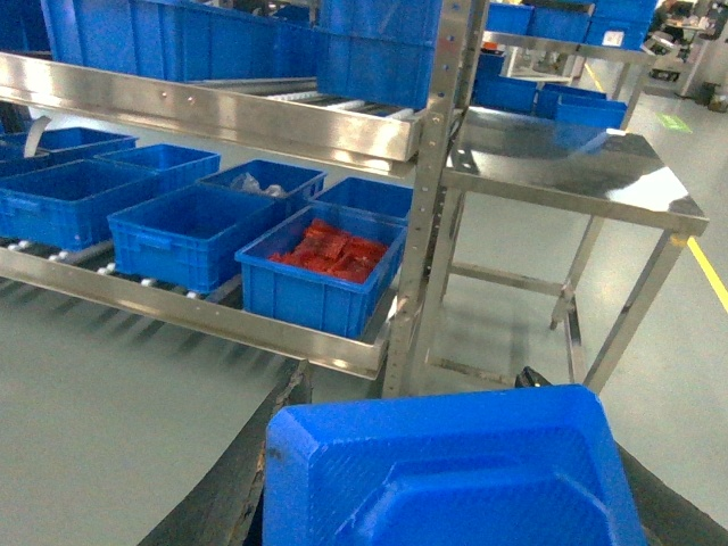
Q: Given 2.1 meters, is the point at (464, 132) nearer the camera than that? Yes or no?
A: yes
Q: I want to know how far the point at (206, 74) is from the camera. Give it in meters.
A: 1.028 meters
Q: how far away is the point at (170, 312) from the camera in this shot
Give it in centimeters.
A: 124.8 centimeters
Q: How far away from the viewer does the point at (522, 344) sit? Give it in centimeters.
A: 175.1 centimeters
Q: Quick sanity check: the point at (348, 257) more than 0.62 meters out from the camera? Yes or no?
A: yes
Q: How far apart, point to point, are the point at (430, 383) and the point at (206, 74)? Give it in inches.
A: 43.7 inches
